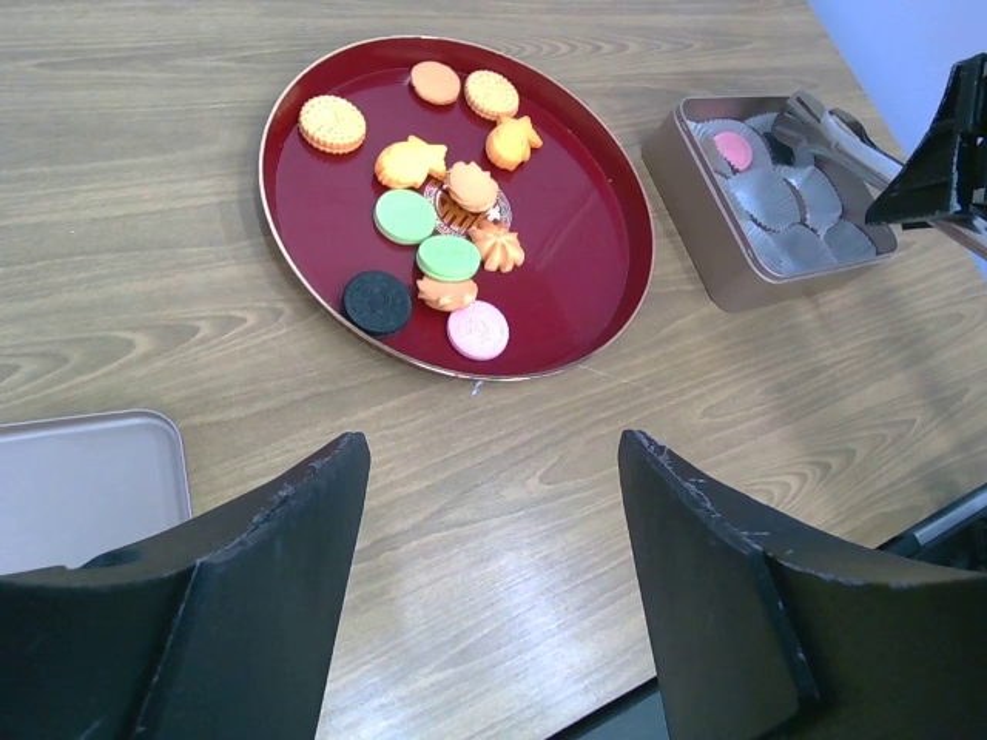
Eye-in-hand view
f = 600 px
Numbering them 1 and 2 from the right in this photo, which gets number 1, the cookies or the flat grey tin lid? the cookies
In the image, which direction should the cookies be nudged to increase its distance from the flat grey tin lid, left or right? right
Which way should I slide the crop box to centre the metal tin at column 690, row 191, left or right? right
